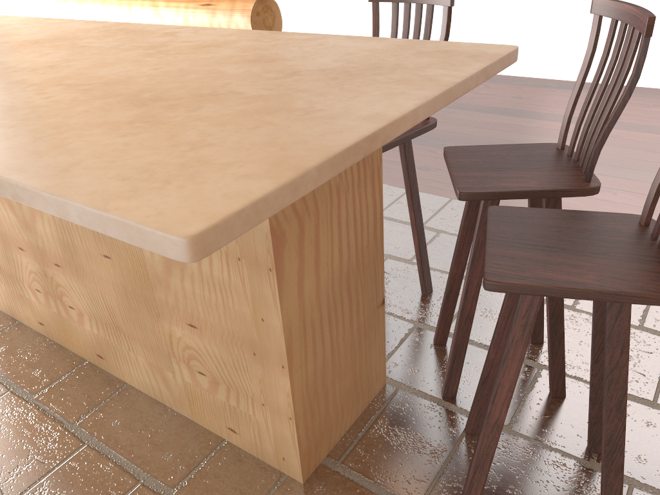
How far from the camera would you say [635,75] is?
1503mm

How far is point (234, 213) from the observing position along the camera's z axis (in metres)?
0.75

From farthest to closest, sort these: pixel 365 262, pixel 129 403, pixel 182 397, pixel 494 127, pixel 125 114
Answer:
pixel 494 127, pixel 129 403, pixel 182 397, pixel 365 262, pixel 125 114

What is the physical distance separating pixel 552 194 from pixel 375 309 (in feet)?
2.26

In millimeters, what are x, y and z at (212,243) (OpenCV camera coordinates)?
(-150, -5, 727)

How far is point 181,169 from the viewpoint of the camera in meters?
0.89

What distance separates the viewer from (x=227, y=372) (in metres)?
1.81

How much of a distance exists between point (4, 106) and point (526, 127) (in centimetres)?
416

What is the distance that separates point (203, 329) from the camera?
5.82 ft

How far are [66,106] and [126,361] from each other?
4.09 ft

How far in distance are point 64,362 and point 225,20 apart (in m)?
2.35

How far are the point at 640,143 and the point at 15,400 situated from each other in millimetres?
4260

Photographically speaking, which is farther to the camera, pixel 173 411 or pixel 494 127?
pixel 494 127

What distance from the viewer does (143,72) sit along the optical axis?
1512 millimetres

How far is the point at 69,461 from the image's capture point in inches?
78.3

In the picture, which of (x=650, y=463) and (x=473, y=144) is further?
(x=473, y=144)

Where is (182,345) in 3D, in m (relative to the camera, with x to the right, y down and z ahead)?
(-0.49, 0.33, 1.90)

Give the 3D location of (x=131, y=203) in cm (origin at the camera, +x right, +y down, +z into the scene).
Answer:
(-27, -6, 79)

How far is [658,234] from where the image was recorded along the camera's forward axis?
139 cm

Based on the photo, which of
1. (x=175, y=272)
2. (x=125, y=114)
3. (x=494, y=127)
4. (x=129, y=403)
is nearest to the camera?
(x=125, y=114)

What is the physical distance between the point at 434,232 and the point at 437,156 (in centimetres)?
116

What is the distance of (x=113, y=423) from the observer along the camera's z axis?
2130 mm

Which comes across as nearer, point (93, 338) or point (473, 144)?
point (93, 338)
